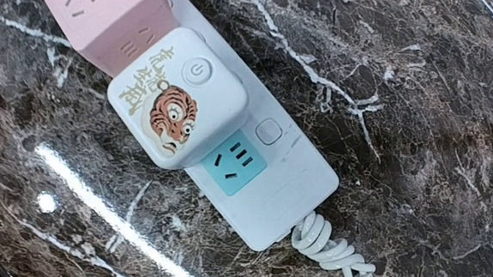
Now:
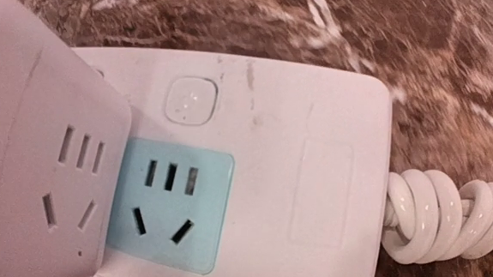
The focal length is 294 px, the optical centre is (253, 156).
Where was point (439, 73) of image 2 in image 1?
out of view
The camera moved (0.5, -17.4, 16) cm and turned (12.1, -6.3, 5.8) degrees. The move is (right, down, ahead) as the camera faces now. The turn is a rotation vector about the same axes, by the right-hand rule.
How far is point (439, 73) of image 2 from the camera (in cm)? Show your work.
Same point in image 1: out of view, so can't triangulate
Depth ≈ 11.5 cm
